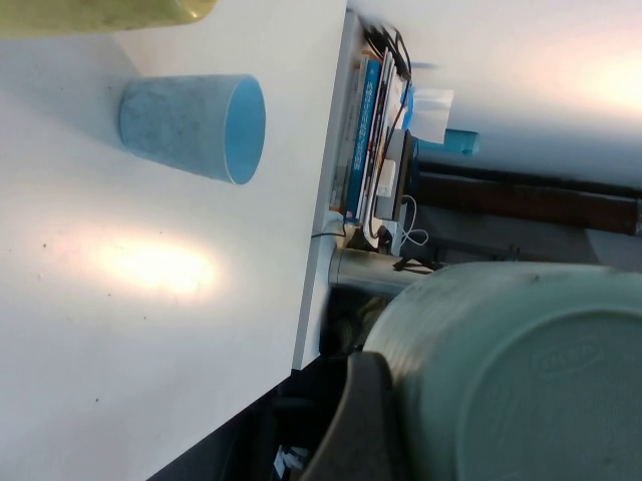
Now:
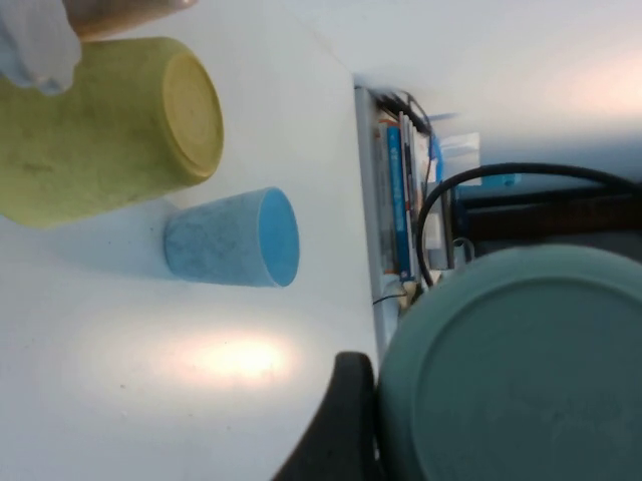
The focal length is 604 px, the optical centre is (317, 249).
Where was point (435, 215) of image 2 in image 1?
[394, 163]
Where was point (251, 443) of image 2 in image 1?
[165, 339]
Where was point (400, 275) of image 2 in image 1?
[345, 214]
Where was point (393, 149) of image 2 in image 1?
[370, 84]
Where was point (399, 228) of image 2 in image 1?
[356, 167]
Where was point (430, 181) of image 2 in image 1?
[397, 128]
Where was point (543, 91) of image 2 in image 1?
[527, 65]
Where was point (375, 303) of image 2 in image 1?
[314, 237]
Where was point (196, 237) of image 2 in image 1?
[156, 108]
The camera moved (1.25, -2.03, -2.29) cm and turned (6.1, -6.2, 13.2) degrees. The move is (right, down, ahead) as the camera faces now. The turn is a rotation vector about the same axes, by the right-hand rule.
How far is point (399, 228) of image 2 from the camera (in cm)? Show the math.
Same point in image 1: (356, 167)
Lens distortion: small
Without the rotation = (356, 167) rotated by (-6.1, 6.2, -13.2) degrees = (409, 216)
Disparity in y = 216 - 228 = -12 px
Pixels from centre = 216 - 249 = -33 px
Depth = (focal length * move down - pixels from centre * move ahead) / disparity = (604 * (-2.03) - (-33) * (-2.29)) / (-12) = (-1226.12 - 75.57) / (-12) = -1301.69 / (-12) = 108.5 cm
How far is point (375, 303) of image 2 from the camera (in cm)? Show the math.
Same point in image 1: (314, 237)
Lens distortion: small
Without the rotation = (314, 237) rotated by (-6.1, 6.2, -13.2) degrees = (384, 294)
Disparity in x = 384 - 375 = 9 px, too small to triangulate
Depth by eye ~ 105.4 cm
